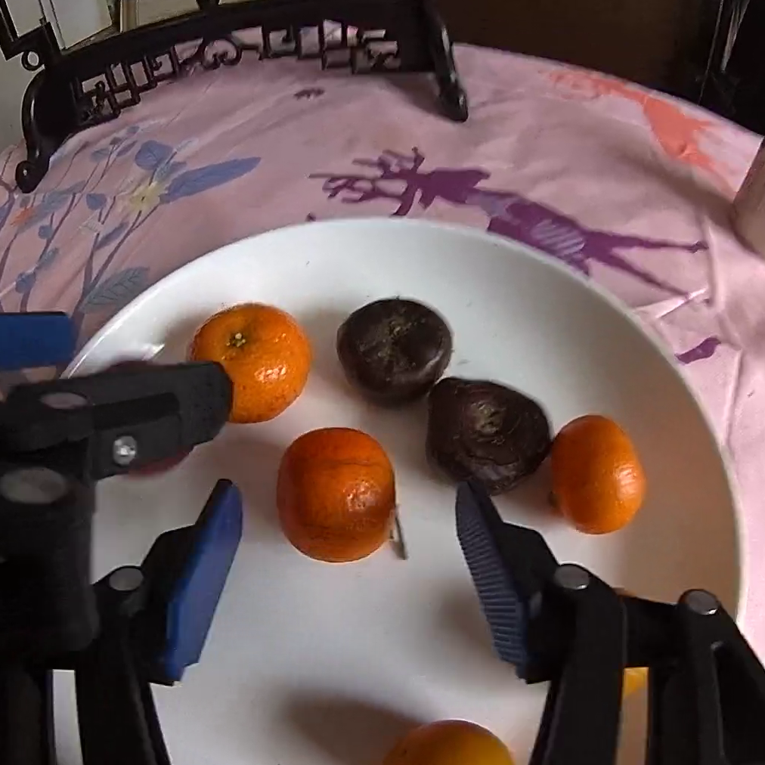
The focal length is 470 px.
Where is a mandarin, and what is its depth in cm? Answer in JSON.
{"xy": [336, 493], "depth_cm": 12.0}
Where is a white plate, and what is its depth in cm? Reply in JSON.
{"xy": [624, 346], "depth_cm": 15.5}
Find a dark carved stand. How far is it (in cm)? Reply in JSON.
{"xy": [248, 18], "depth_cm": 28.8}
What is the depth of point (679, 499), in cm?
12.9
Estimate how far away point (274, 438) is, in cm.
17.0
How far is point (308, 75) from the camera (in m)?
0.365
